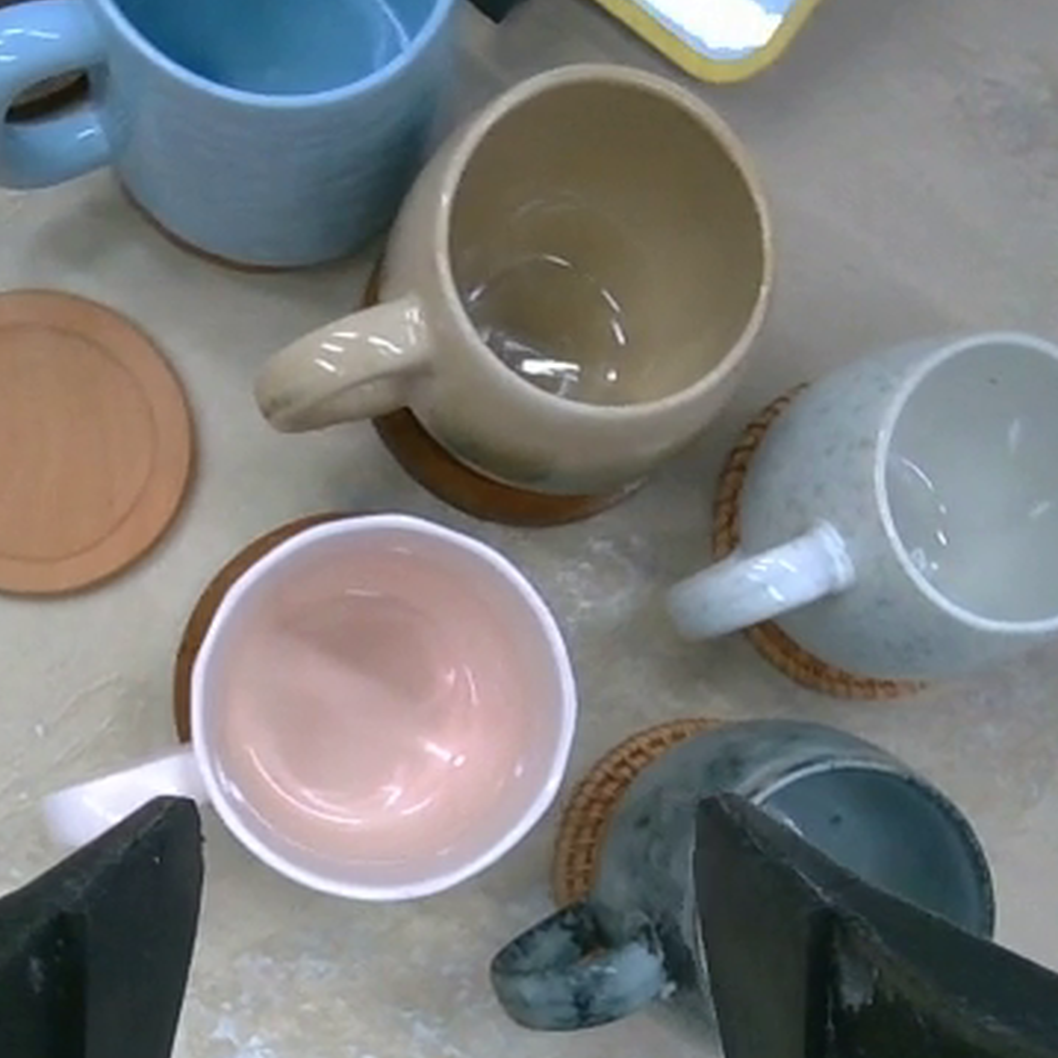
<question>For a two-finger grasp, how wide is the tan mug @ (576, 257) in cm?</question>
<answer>approx. 9.1 centimeters</answer>
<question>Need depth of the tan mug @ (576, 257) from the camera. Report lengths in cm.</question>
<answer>approx. 34.0 centimeters</answer>
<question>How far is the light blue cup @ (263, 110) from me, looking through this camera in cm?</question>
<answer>approx. 26.8 centimeters</answer>
